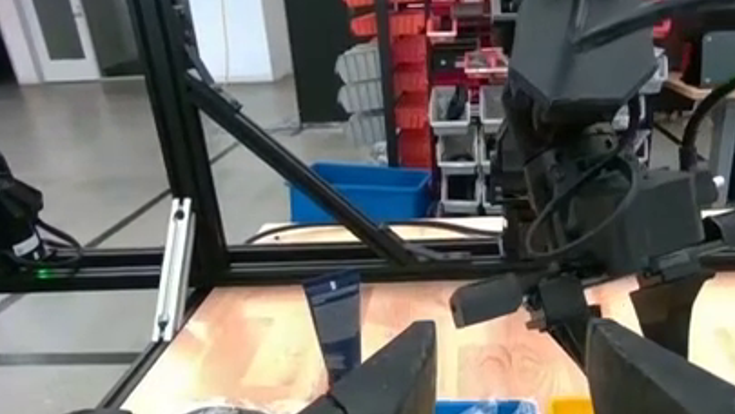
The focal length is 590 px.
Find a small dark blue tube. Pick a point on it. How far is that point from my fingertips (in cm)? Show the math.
Where the fingertips would meet: at (509, 340), depth: about 10.9 cm
Small dark blue tube: at (331, 291), depth: about 45.3 cm
Ahead = object depth - fingertip depth = 45.3 - 10.9 = 34.4 cm
Right of the fingertips: about -10.4 cm
Down from the fingertips: about 2.1 cm
Straight-line distance = sqrt(ahead^2 + right^2 + down^2) = sqrt(34.4^2 + (-10.4)^2 + 2.1^2) = 36.0 cm
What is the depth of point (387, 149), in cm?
281.2
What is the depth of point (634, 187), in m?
0.27
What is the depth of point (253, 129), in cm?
59.9
